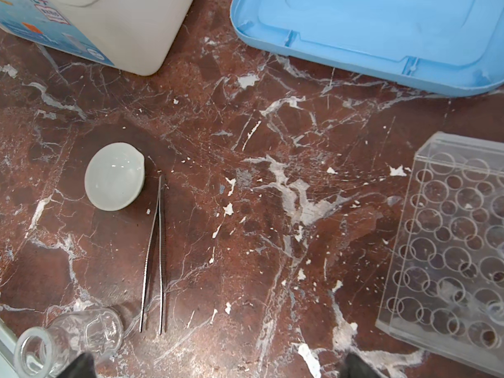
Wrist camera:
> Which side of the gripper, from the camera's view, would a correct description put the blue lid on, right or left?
Right
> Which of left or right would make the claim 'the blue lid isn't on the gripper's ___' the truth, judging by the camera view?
Left
